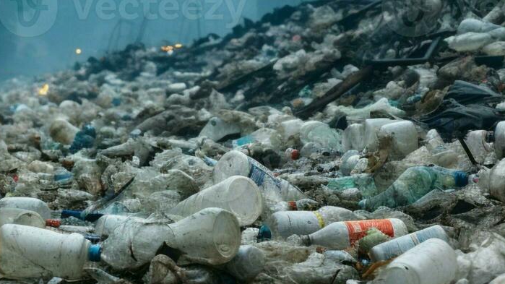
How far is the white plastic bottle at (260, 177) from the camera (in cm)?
305.9
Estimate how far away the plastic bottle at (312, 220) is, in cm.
264.1
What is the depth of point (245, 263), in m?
2.229
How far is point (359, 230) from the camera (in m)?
2.488
